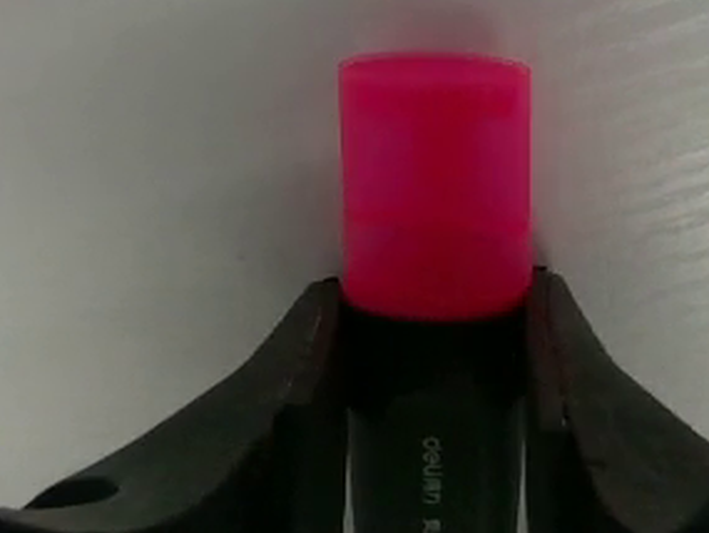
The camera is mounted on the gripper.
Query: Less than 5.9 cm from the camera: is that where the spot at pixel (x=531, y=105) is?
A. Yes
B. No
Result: B
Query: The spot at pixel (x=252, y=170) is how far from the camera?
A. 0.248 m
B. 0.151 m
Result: B
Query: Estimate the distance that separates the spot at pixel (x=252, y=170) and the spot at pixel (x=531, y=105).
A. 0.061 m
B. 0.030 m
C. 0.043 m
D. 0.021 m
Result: C
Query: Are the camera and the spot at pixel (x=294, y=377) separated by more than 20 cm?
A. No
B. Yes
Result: A
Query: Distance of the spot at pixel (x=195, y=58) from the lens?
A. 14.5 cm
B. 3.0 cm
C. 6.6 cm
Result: A
